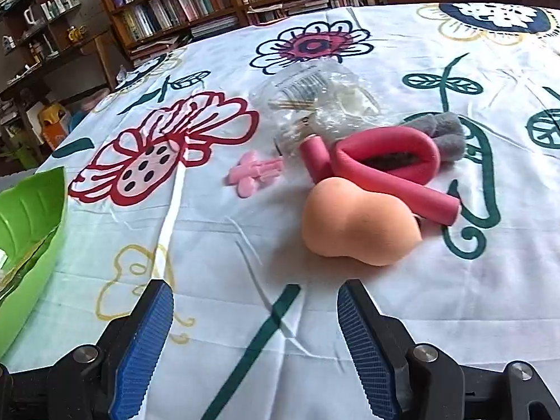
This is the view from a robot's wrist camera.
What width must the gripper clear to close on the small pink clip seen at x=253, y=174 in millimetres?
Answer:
33
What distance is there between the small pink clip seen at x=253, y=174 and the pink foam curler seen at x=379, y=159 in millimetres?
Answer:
90
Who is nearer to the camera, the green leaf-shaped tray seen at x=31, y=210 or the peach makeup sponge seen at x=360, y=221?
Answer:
peach makeup sponge
